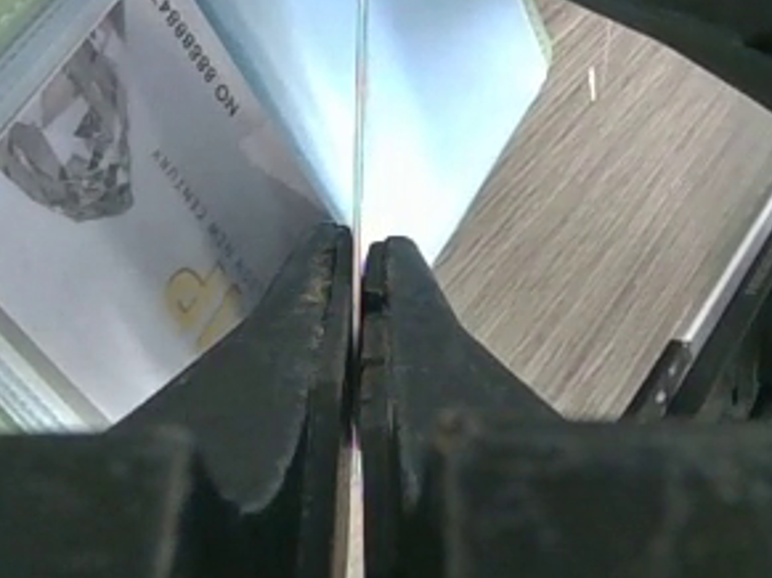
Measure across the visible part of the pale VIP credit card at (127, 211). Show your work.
Actual span ≈ 5.1 cm
Opposite edges: (17, 327), (246, 86)
Span in the image = √((246 - 17)² + (327 - 86)²) = 332 px
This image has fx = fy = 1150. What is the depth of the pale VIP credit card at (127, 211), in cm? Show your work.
Depth = focal length · actual span / span in the image = 1150 · 5.1 / 332 = 17.7 cm
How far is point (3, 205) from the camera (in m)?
0.15
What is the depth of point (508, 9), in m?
0.25
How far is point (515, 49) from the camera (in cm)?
25.0
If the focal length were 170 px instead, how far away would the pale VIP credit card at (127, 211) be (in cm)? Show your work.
Depth = focal length · actual span / span in the image = 170 · 5.1 / 332 = 2.6 cm
